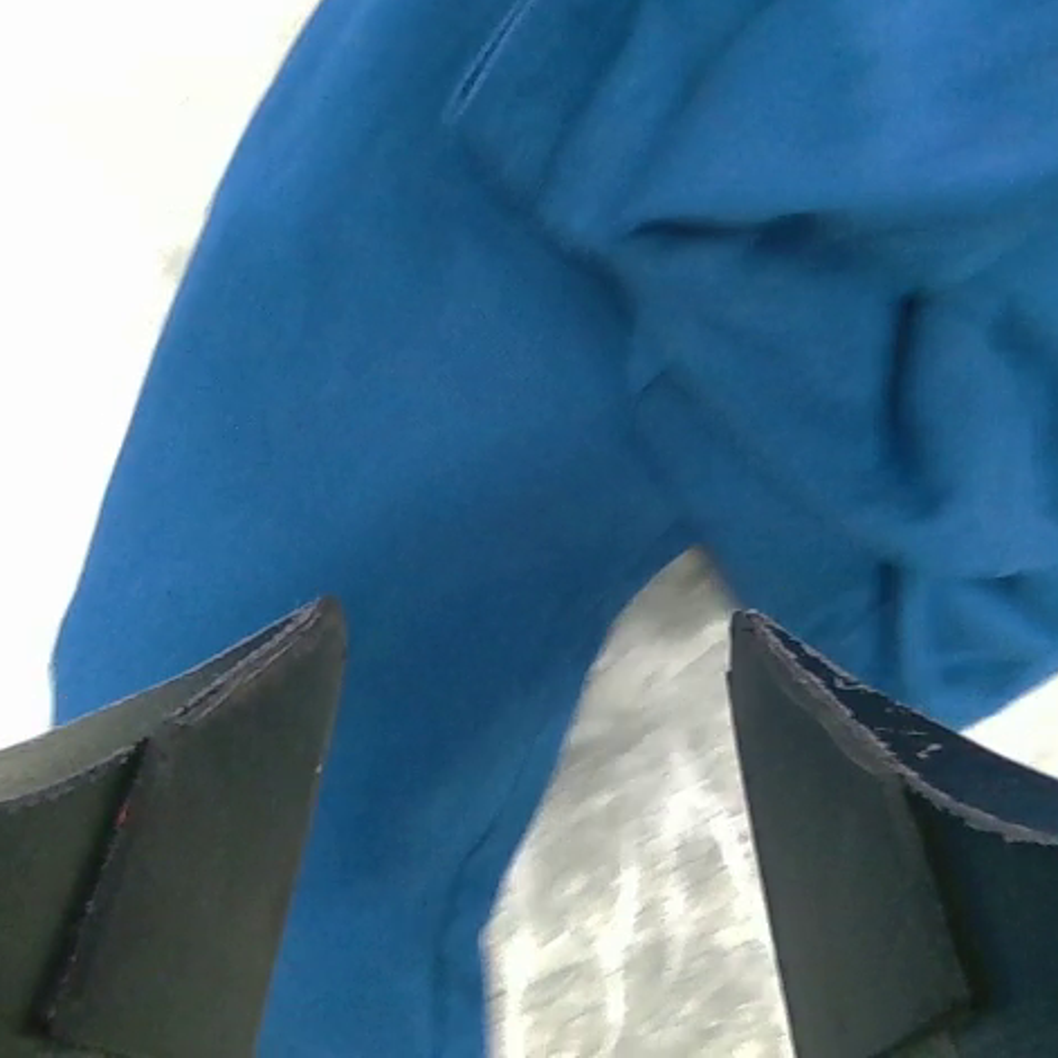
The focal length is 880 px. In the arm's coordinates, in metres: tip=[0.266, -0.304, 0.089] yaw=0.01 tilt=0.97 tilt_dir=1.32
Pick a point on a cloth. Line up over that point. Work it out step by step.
Cloth: pixel (836, 284)
Going straight down, the gripper lands at: (459, 610)
Offset right in the image ~ 0.078 m
Offset up in the image ~ 0.074 m
Image right, in the arm's axes = (cos(yaw), sin(yaw)) = (cos(0.01), sin(0.01)) = (1.000, 0.010)
Image up, in the arm's axes = (-sin(yaw), cos(yaw)) = (-0.010, 1.000)
Move = offset right * image right + offset up * image up = 0.078 * (1.000, 0.010) + 0.074 * (-0.010, 1.000) = (0.077, 0.075) m
New position = tip + move = (0.266, -0.304) + (0.077, 0.075) = (0.343, -0.229) m
Distance to move = sqrt(0.077**2 + 0.075**2) = 0.107 m
Already lined up (within 0.02 m)? 0.107 >= 0.02, so no
